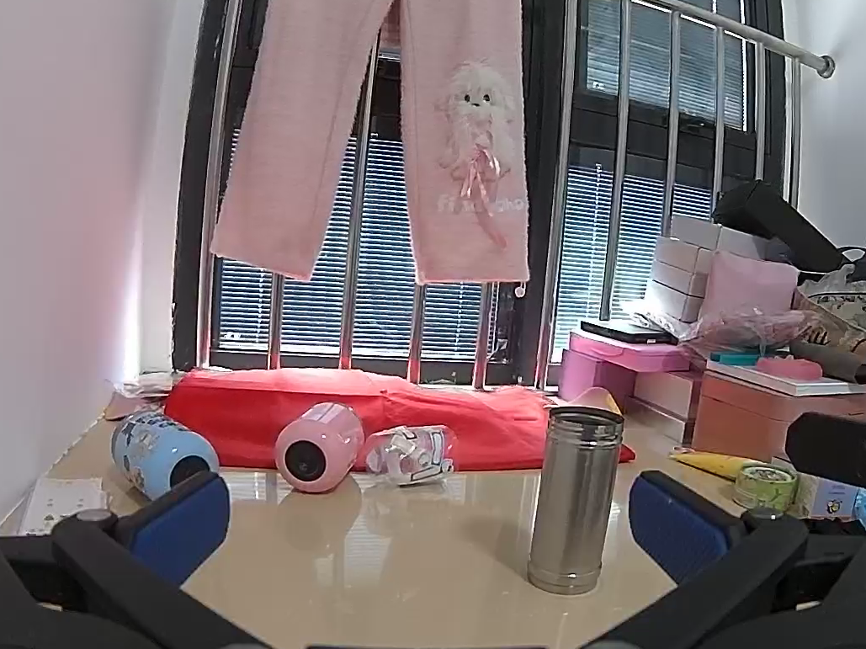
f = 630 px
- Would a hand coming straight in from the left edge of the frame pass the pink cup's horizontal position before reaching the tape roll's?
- Yes.
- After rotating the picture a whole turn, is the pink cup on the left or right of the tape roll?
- Left.
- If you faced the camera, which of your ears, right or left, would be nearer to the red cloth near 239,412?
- Right.
